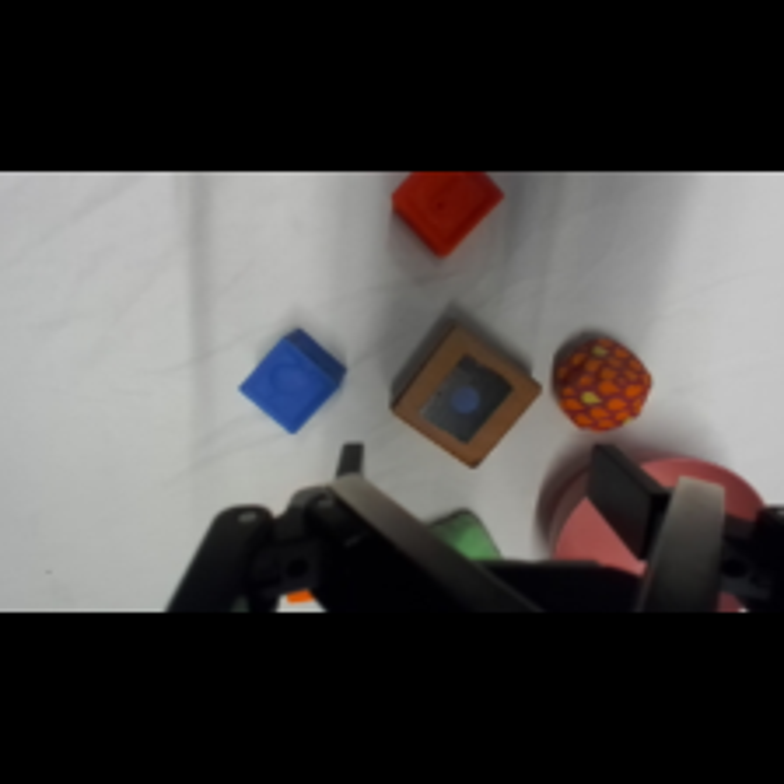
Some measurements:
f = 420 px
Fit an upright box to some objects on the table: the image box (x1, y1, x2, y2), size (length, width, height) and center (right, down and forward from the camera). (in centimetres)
1. blue cube: [242, 329, 346, 434], [6.3, 5.6, 4.9], [-7.6, -1.2, 34.9] cm
2. orange patterned ball: [556, 340, 651, 430], [6.5, 6.5, 5.1], [16.4, -0.7, 34.4] cm

